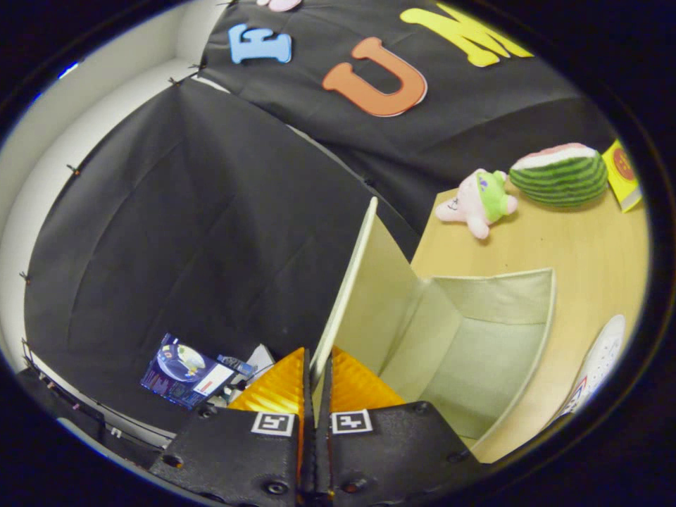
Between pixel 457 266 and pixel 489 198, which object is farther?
pixel 457 266

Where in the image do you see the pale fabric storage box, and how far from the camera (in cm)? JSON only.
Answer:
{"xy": [488, 339], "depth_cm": 31.5}

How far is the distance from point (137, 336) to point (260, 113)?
1.263 m

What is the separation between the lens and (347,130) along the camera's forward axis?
27.58 inches

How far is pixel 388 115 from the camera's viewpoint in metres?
0.583

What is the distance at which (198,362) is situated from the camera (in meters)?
0.624

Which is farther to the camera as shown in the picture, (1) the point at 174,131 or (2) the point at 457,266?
(1) the point at 174,131

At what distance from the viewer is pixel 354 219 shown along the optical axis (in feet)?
3.066

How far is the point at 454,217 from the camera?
592 millimetres

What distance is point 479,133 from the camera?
1.574ft

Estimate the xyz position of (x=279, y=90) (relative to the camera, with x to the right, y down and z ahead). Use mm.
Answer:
(-189, -696, 599)

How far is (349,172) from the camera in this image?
0.881 m

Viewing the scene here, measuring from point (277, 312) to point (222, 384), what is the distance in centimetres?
45.4

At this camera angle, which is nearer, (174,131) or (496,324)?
(496,324)

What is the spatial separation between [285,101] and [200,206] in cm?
57.3

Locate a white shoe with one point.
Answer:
(598,365)

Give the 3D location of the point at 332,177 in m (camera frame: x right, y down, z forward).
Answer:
(-0.015, -0.350, 0.863)

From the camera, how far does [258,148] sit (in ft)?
2.437

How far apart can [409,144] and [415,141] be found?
3.0 cm
